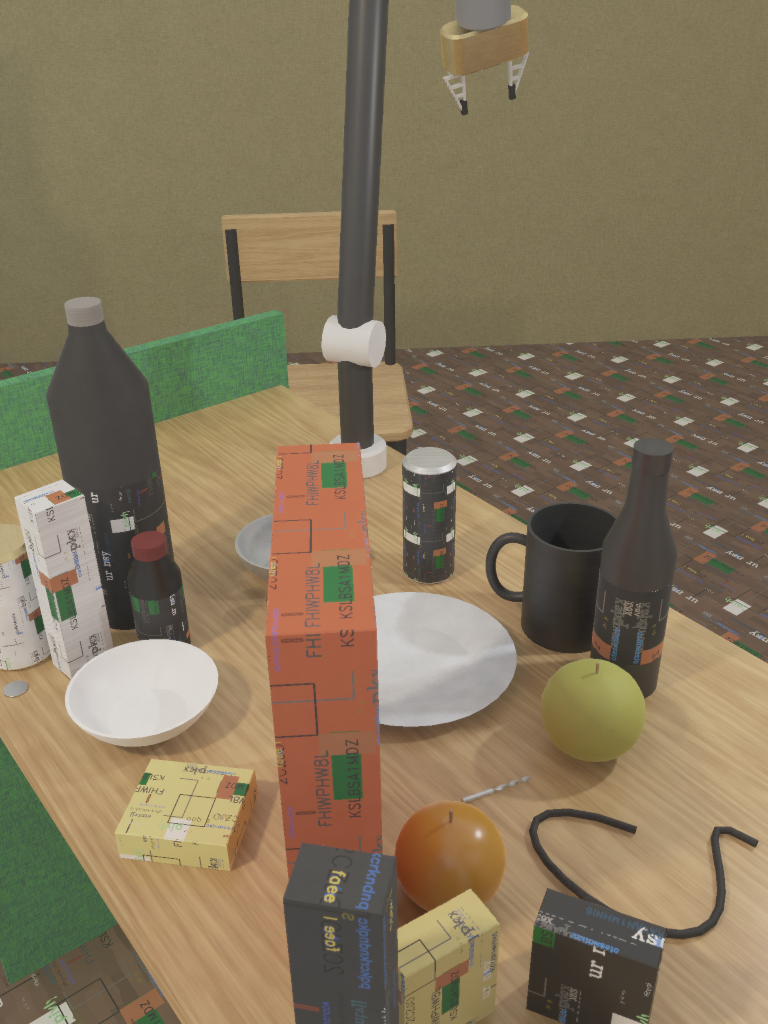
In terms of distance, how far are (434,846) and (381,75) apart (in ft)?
2.565

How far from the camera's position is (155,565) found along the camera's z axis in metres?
0.882

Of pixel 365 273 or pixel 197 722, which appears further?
pixel 365 273

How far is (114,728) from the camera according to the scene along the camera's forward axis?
0.847m

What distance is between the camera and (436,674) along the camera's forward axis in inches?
35.45

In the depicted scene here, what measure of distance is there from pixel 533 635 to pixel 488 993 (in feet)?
1.246

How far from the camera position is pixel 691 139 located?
3.606m

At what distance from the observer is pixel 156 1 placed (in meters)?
3.290

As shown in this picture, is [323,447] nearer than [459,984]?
No

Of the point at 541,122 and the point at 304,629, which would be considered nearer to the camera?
the point at 304,629

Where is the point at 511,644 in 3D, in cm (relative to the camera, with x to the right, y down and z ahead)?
(11.6, 12.1, 91.8)

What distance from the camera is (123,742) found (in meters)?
0.798

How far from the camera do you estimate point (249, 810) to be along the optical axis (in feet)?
2.508

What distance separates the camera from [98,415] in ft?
2.810

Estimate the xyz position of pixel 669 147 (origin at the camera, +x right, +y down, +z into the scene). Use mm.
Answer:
(1023, -1306, 3616)

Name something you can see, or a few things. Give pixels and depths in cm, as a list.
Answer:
- box (449, 963): 57.4 cm

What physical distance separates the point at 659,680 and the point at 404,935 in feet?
1.324

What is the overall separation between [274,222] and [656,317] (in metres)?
2.017
